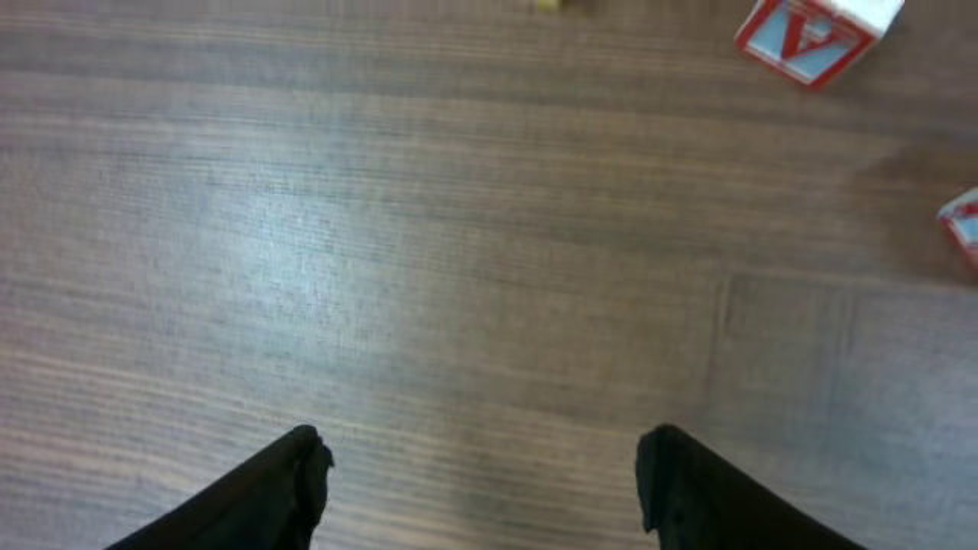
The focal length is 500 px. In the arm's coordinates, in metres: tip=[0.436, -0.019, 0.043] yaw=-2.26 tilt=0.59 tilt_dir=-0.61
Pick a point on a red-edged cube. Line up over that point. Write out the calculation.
Red-edged cube: at (809, 31)
Going straight down, the gripper lands at: (495, 413)
Offset right in the picture ≈ 0.085 m
Offset up in the picture ≈ 0.106 m
Picture right, in the arm's axes = (cos(yaw), sin(yaw)) = (cos(-2.26), sin(-2.26)) = (-0.636, -0.772)
Picture up, in the arm's axes = (-sin(yaw), cos(yaw)) = (0.772, -0.636)
Move = offset right * picture right + offset up * picture up = 0.085 * (-0.636, -0.772) + 0.106 * (0.772, -0.636) = (0.028, -0.133) m
Target = tip + move = (0.436, -0.019) + (0.028, -0.133) = (0.464, -0.152) m
Length of the move = sqrt(0.028^2 + (-0.133)^2) = 0.136 m
Already lined up (within 0.02 m)? 0.136 >= 0.02, so no
